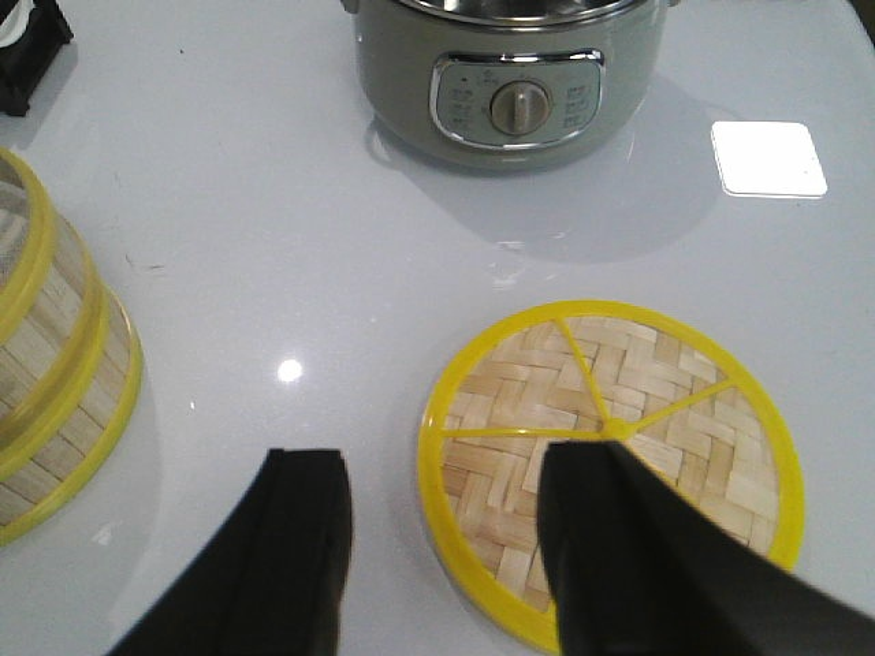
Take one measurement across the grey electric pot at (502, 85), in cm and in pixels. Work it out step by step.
Actual size ~ 22.0 cm
Edges: (362, 85), (645, 85)
Size in pixels = 645 - 362 = 283 px
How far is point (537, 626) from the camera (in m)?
0.341
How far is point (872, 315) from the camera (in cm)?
47.3
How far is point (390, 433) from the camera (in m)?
0.428
